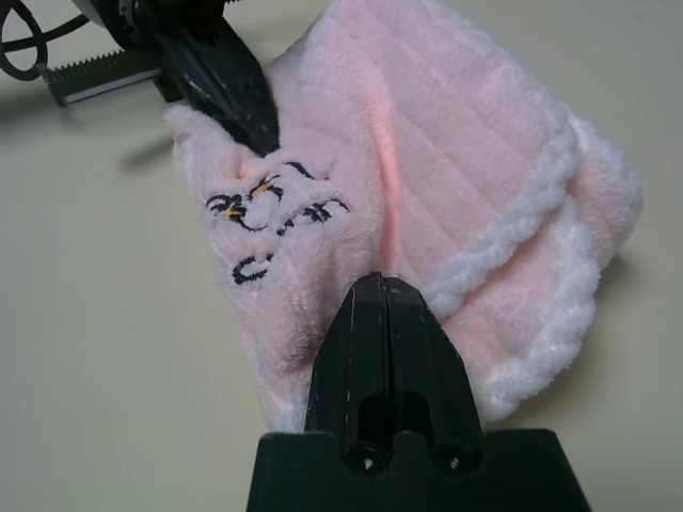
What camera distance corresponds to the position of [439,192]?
0.418 feet

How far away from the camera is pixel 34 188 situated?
190mm

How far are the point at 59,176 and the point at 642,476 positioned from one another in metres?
0.24

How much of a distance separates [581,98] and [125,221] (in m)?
0.21

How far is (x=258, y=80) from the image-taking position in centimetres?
17.9

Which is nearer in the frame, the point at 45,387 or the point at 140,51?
the point at 45,387

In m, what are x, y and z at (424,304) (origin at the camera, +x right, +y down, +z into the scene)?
(0.023, 0.012, 0.107)

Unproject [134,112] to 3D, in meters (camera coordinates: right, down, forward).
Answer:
(-0.108, -0.078, 0.224)

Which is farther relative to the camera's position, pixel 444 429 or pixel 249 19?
pixel 249 19

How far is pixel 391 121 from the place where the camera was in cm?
13.9

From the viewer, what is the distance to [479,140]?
0.12 m

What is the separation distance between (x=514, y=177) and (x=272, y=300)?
0.08m

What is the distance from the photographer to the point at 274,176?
0.15 metres

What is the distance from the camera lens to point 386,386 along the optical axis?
81mm

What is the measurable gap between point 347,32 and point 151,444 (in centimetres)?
14.9

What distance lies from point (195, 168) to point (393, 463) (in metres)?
0.13

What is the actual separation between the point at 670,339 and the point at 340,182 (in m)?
0.11

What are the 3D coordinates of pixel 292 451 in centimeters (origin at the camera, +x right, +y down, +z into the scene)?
(-0.6, 3.0, 6.3)

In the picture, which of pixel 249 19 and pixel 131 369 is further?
pixel 249 19

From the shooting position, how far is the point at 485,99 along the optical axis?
122mm

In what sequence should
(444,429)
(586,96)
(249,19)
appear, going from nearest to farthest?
(444,429) < (586,96) < (249,19)

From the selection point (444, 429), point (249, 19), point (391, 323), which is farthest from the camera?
point (249, 19)

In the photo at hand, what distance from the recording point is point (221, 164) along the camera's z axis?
157 mm
